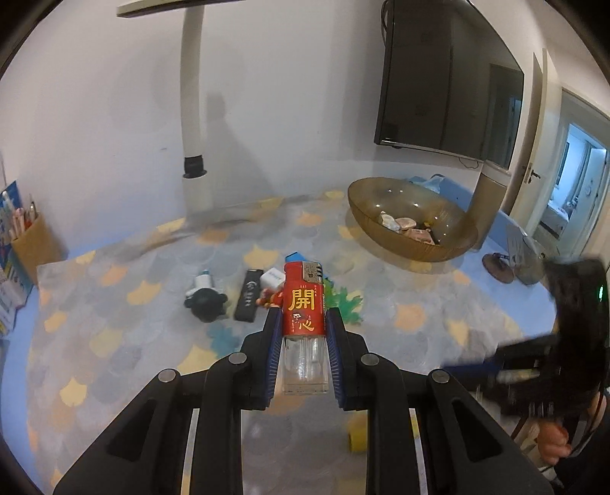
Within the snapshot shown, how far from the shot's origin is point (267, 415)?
0.592ft

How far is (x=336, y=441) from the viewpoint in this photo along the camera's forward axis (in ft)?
0.531

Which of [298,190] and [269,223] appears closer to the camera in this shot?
[269,223]

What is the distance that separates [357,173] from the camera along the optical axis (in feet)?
1.840

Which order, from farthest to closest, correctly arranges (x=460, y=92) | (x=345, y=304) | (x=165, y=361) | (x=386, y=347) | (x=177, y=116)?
1. (x=460, y=92)
2. (x=177, y=116)
3. (x=345, y=304)
4. (x=386, y=347)
5. (x=165, y=361)

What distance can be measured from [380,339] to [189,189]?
0.347 m

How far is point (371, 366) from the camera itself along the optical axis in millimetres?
73

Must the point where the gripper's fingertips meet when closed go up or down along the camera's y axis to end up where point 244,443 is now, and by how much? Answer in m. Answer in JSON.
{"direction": "down", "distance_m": 0.136}

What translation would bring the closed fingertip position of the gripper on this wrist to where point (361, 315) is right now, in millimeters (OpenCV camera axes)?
(75, 43, 153)

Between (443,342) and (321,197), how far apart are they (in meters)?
0.381

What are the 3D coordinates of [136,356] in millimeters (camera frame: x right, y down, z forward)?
(-193, 119, 203)

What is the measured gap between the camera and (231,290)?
0.981 ft

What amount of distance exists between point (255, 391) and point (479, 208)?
1.689ft

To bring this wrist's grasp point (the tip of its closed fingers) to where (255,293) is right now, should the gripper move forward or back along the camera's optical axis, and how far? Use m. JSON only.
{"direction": "forward", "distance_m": 0.156}

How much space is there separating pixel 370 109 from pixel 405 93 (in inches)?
4.66

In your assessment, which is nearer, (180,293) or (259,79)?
(180,293)

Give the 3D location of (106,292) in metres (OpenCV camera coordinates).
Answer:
(-0.301, 0.060, 0.264)

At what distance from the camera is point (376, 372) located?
0.228 ft

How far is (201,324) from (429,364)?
27.8cm

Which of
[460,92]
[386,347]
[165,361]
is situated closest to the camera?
[165,361]

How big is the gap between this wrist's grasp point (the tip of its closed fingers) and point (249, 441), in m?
0.145

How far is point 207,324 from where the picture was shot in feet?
0.837

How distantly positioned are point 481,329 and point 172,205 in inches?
22.76

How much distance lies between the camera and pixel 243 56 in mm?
292

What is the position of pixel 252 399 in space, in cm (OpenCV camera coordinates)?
(-1.7, 4.8, 6.6)

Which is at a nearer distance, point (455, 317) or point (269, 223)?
point (455, 317)

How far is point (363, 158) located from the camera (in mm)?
542
